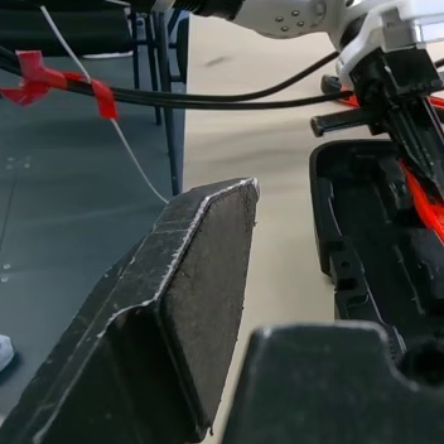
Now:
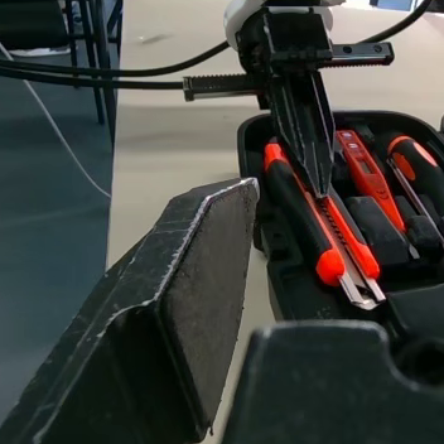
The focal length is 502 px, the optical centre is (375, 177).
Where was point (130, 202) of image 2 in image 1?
hidden
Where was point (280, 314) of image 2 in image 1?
hidden
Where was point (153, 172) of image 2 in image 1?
hidden
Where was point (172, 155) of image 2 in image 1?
hidden
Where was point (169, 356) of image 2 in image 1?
on the gripper
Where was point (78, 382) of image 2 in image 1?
on the gripper
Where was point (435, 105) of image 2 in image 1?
out of view
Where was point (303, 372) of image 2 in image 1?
on the gripper
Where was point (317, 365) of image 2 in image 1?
on the gripper
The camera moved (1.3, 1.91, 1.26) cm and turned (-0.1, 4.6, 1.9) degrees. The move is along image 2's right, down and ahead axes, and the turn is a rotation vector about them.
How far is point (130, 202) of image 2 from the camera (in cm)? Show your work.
Same point in image 1: hidden, so can't triangulate
Depth by eye ≈ 26.9 cm
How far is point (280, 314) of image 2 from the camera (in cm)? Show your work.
Same point in image 1: hidden, so can't triangulate
Depth by eye ≈ 20.5 cm
